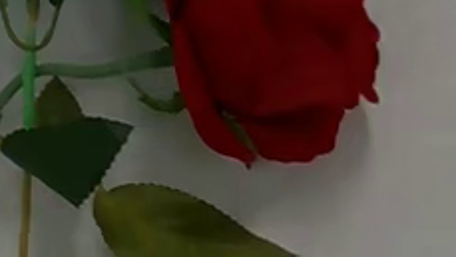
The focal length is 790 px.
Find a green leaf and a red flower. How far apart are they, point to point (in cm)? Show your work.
Green leaf: pixel (138, 226), depth ≈ 27.7 cm
Red flower: pixel (273, 26), depth ≈ 23.6 cm
Difference across the image ≈ 7.5 cm
Depth difference = 27.7 − 23.6 = 4.1 cm
Distance = √(difference across the image² + depth difference²) = √(7.5² + 4.1²) = 8.5 cm
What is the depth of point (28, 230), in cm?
31.0
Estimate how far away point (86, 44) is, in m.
0.330
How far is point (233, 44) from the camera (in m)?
0.238
